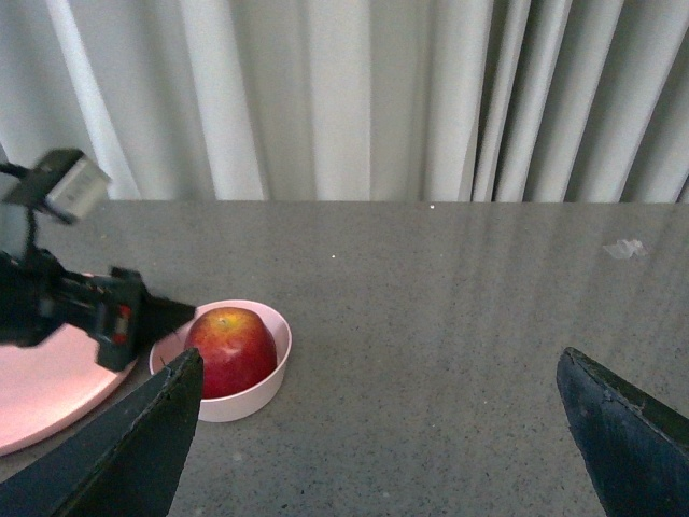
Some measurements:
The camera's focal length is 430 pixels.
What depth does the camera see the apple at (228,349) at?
0.336 metres
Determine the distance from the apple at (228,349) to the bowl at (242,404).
0.048 metres
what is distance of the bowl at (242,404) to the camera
0.346 metres
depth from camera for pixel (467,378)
0.395 metres
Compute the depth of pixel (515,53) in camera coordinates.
0.558 metres
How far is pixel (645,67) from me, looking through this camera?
0.572 metres
